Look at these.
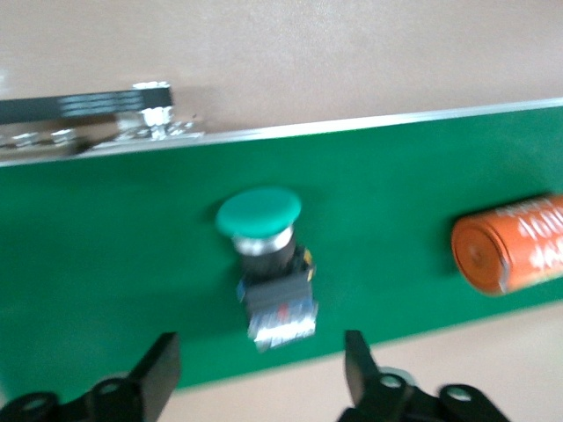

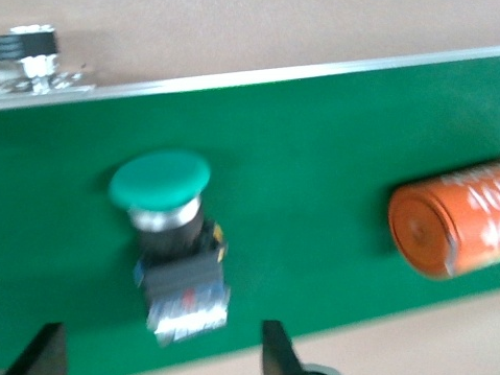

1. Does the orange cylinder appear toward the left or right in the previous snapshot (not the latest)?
right
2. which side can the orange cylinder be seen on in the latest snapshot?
right
